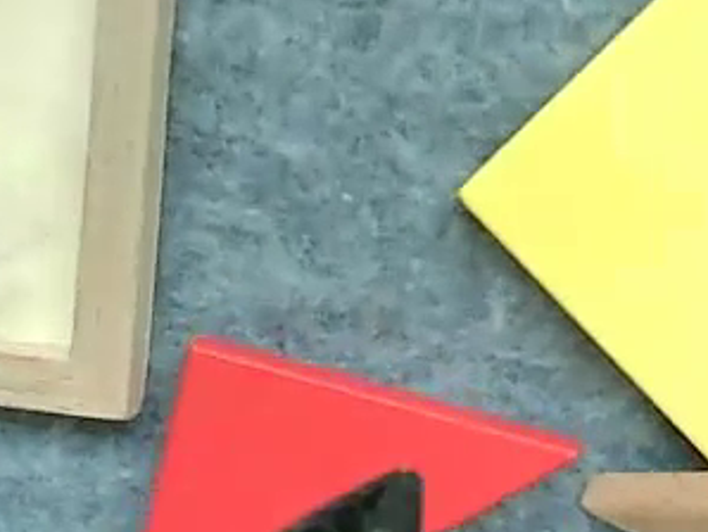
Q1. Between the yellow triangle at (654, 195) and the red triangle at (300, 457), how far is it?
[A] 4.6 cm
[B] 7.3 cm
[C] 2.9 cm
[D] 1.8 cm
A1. [B] 7.3 cm

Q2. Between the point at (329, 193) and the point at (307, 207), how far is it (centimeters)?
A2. 0.4 cm

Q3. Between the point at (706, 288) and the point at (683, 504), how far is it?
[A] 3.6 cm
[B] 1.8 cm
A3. [A] 3.6 cm

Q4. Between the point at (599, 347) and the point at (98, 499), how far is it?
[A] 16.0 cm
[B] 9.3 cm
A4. [B] 9.3 cm

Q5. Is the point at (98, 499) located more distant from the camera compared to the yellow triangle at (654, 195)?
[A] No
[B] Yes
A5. [B] Yes

